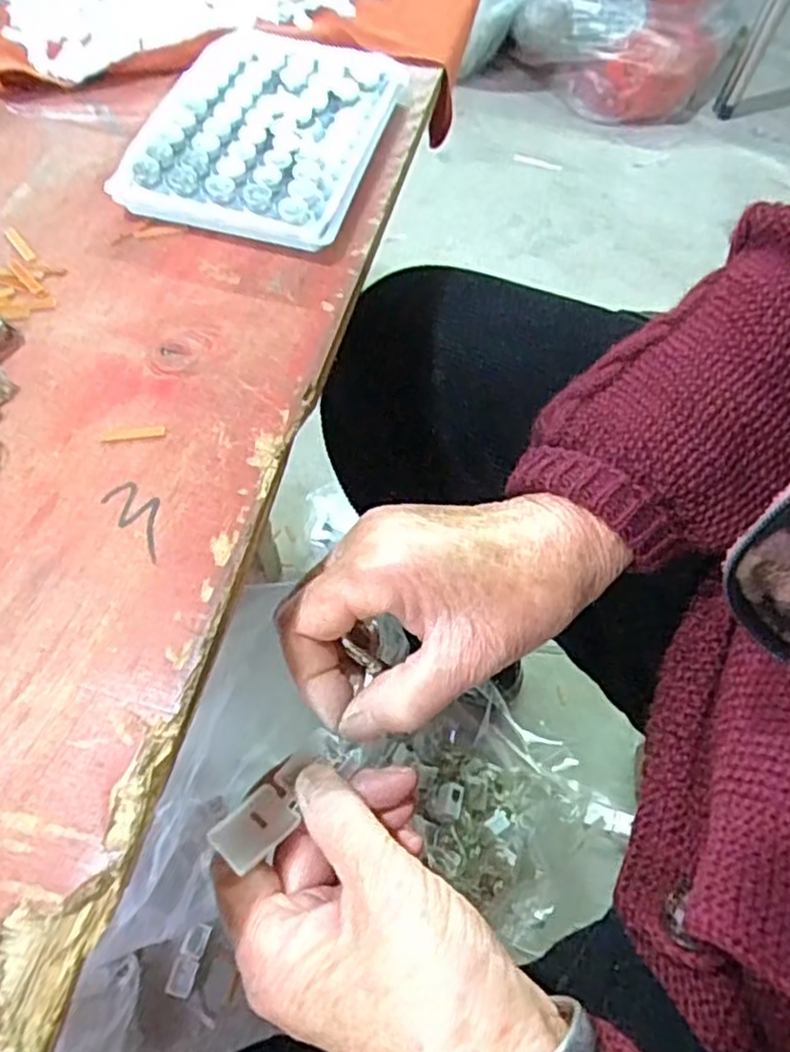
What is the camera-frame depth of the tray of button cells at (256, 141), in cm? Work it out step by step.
Opposite edges: (104, 190), (408, 73)
True size across the line of sight ≈ 14.5 cm
Size in the image = √((408 - 104)² + (190 - 73)²) = 326 px
Focal length ≈ 720 px
Depth = focal length · true size / size in the image = 720 · 14.5 / 326 = 32.0 cm
